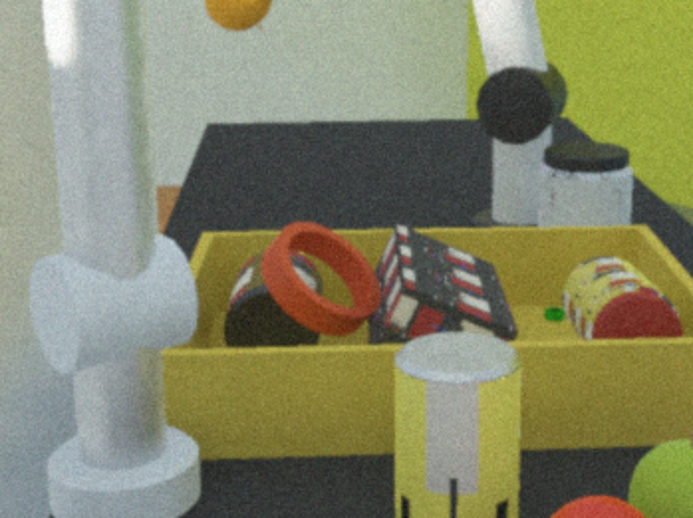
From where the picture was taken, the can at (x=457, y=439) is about 696 mm away.
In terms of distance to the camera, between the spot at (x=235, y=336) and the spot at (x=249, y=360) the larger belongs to the spot at (x=235, y=336).
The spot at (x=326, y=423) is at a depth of 839 mm.
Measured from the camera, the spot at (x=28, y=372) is 1127 mm away.
